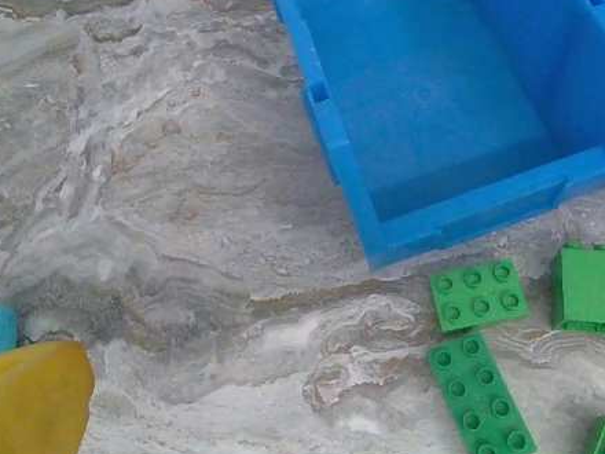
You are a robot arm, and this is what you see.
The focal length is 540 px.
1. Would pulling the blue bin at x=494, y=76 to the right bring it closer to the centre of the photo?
no
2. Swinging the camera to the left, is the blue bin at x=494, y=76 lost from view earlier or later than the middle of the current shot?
earlier
